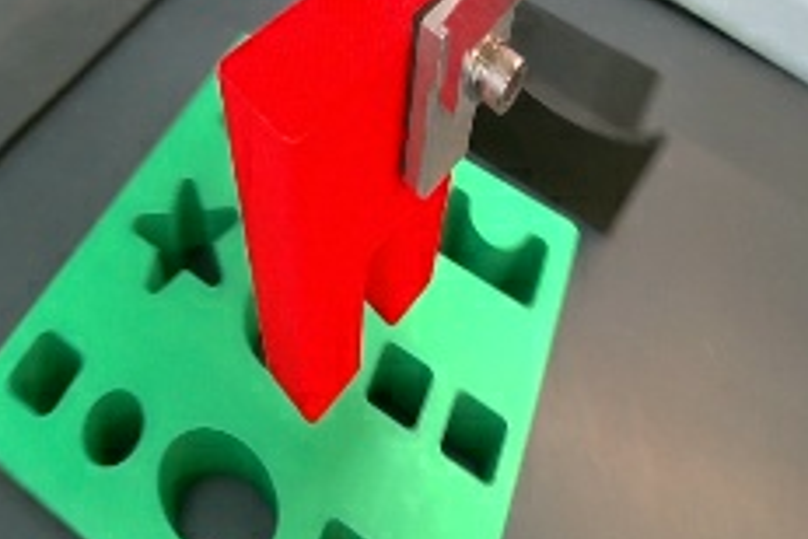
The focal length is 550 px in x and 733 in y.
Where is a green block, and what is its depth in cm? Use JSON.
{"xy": [134, 383], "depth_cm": 25.1}
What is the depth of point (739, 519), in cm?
29.7
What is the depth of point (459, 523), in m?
0.237
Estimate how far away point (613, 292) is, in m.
0.357
